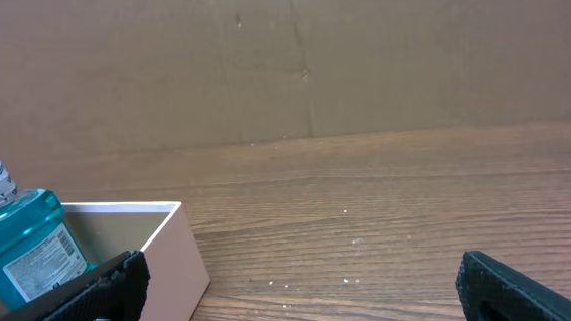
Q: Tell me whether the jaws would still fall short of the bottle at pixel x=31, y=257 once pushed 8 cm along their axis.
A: Yes.
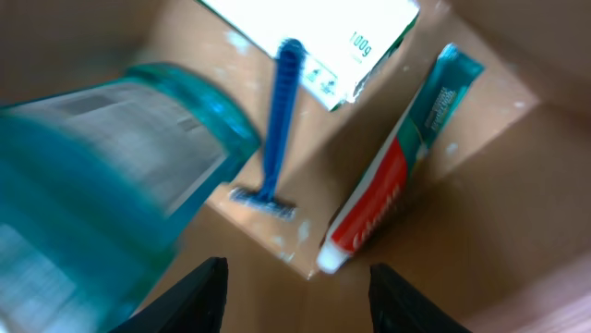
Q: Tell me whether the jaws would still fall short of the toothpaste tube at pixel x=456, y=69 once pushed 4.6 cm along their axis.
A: Yes.
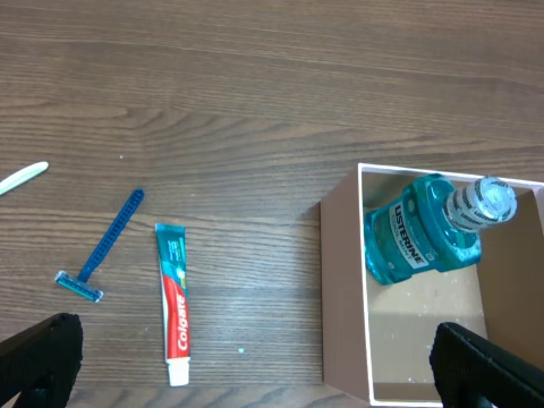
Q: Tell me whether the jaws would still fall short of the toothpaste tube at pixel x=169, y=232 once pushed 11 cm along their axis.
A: Yes.
